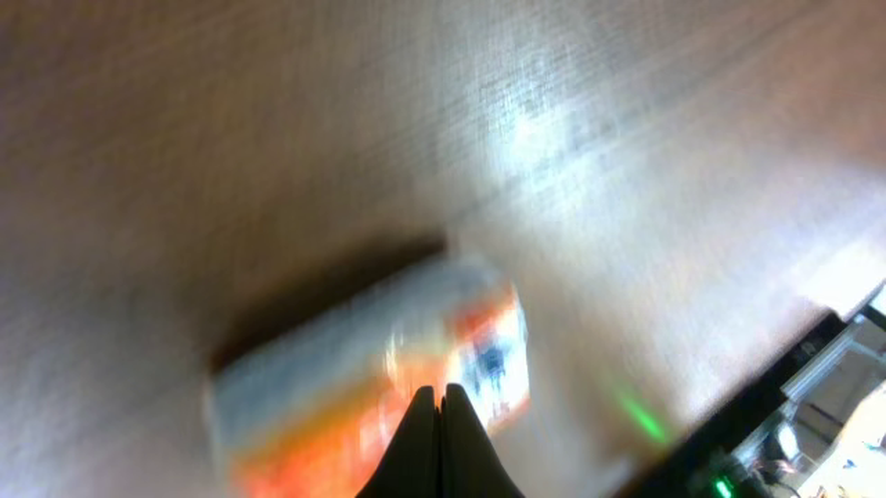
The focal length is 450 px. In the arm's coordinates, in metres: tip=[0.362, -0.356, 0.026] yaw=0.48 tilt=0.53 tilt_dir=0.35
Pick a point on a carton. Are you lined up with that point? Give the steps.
Carton: pixel (374, 388)
Spot straight below the gripper: (416, 376)
Error right in the picture ≈ -0.010 m
Error up in the picture ≈ 0.001 m
Picture right, in the arm's axes = (cos(yaw), sin(yaw)) = (cos(0.48), sin(0.48)) = (0.887, 0.462)
Picture up, in the arm's axes = (-sin(yaw), cos(yaw)) = (-0.462, 0.887)
Move = error right × picture right + error up × picture up = -0.010 × (0.887, 0.462) + 0.001 × (-0.462, 0.887) = (-0.009, -0.004) m
Target = tip + move = (0.362, -0.356) + (-0.009, -0.004) = (0.353, -0.360) m
Length of the move = √((-0.009)² + (-0.004)²) = 0.010 m
Lined up (within 0.02 m)? 0.010 < 0.02, so yes
